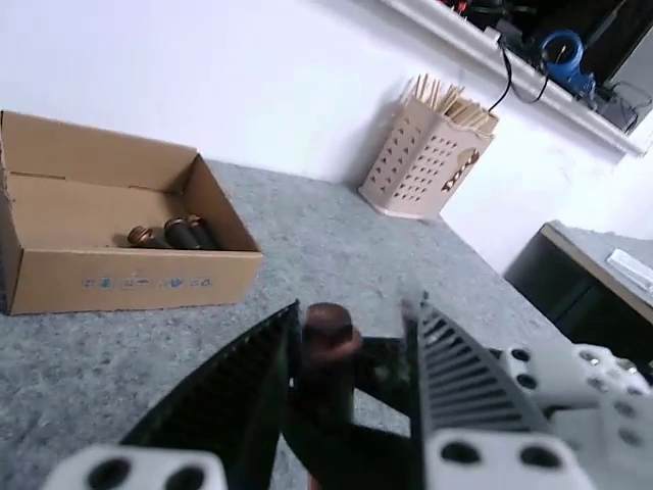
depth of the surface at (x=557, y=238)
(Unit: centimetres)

The depth is 117.0cm.

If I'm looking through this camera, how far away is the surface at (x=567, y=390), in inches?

Depth: 5.1in.

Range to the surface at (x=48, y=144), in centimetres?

Depth: 35.0cm.

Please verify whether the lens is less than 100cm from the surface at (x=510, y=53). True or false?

True

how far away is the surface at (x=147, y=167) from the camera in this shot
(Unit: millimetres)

It's roughly 406mm from the lens.

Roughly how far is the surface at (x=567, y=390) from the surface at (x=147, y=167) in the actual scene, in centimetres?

Around 37.2cm, point to point.

